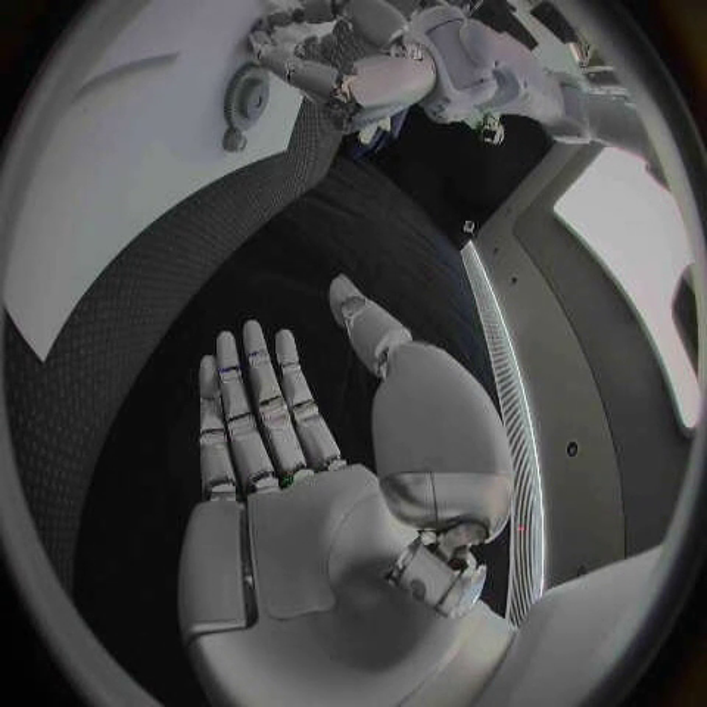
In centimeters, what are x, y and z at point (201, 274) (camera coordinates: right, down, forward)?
(-21.4, -9.0, 23.2)

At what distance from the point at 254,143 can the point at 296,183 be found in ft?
0.87

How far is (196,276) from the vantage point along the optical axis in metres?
0.22

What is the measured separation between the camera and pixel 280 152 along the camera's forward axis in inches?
10.13

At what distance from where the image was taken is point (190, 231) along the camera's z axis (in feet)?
0.56

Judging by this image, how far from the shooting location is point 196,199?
5.97 inches

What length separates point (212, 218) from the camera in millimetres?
198

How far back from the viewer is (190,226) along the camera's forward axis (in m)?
0.16

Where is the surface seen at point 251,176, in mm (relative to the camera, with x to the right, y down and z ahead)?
(-142, -207, 226)

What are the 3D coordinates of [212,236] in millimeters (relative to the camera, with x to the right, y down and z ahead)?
(-188, -128, 218)

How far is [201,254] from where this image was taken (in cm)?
21.0

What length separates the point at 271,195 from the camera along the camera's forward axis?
330 millimetres

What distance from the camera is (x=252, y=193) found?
259mm
